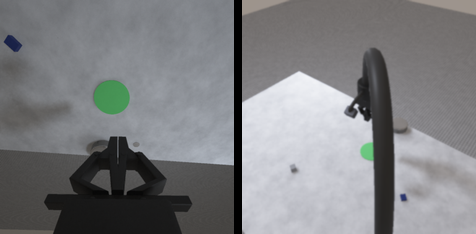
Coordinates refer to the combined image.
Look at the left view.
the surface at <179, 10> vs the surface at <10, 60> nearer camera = The surface at <179, 10>
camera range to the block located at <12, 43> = 0.240 meters
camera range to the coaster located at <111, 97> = 0.309 meters
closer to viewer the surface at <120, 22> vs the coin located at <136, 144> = The surface at <120, 22>
